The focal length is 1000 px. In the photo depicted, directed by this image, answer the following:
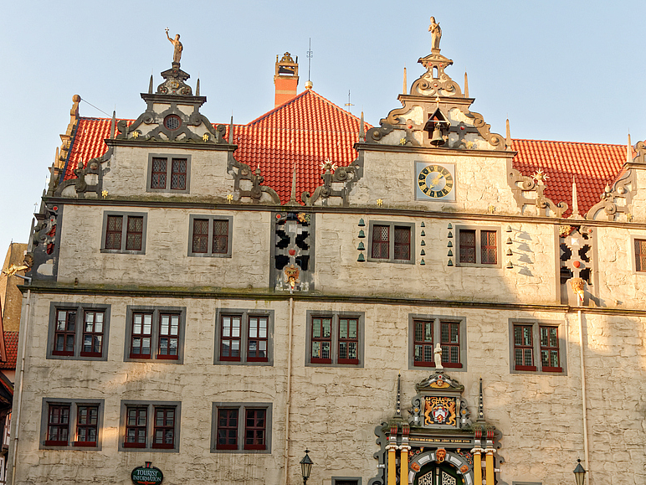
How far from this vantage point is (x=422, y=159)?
3428 centimetres

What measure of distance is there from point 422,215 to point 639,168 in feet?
26.7

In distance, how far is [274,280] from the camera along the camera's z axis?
107 feet

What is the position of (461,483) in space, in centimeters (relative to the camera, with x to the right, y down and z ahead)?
(436, 759, 3144)

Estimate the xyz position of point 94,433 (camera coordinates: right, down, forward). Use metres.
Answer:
(-7.06, 5.90, 30.88)

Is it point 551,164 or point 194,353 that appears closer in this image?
point 194,353

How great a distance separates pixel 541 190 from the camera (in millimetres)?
34270

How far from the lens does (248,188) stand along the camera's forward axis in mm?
33550

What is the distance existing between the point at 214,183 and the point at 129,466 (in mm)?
9608

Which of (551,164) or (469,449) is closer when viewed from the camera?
(469,449)

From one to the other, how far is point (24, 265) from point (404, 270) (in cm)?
1234

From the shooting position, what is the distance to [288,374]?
31696 millimetres

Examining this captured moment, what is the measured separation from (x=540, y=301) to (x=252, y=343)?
31.6 feet

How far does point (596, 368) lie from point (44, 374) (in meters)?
17.7

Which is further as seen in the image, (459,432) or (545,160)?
(545,160)

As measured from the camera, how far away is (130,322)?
31.9 m

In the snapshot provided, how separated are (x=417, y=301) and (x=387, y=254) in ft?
6.31

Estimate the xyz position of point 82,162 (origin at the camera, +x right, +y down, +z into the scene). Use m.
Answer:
(-8.80, -2.91, 36.75)

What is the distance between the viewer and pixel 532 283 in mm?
33499

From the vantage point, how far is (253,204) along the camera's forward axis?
3322 centimetres

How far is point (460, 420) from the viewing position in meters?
31.6
